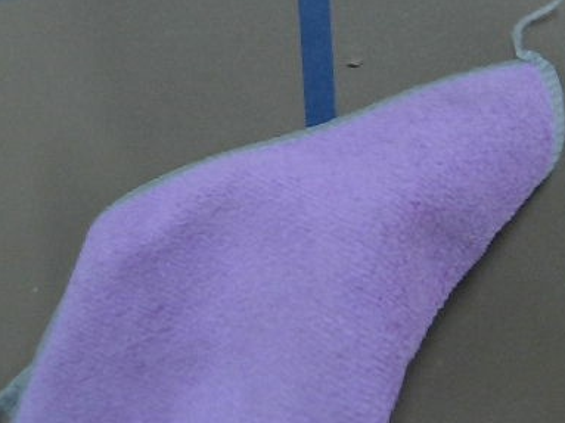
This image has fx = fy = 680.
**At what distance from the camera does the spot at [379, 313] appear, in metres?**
0.177 metres

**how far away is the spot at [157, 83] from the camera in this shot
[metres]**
0.227 metres

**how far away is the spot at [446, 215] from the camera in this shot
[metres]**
0.183 metres

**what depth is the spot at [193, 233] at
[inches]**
7.9 inches

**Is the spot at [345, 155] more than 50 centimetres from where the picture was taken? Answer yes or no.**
No

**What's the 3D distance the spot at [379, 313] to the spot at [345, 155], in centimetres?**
4.6 centimetres

